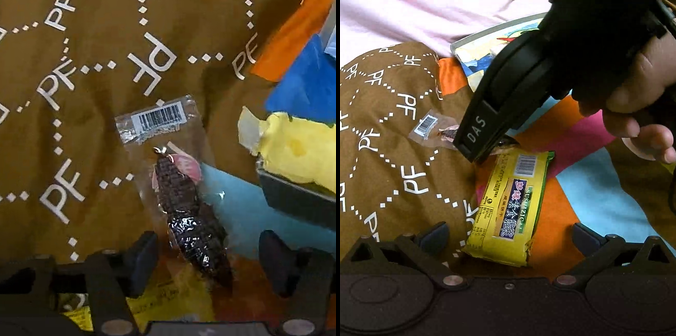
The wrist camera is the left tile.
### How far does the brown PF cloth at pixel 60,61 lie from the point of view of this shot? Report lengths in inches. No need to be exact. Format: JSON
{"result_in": 8}

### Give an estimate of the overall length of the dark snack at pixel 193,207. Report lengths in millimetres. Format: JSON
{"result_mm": 79}

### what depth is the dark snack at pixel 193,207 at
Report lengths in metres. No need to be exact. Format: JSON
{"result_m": 0.16}

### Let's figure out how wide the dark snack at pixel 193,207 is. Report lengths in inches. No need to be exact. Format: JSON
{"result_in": 1}

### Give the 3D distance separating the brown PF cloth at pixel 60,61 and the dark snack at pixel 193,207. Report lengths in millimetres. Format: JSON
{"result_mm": 138}

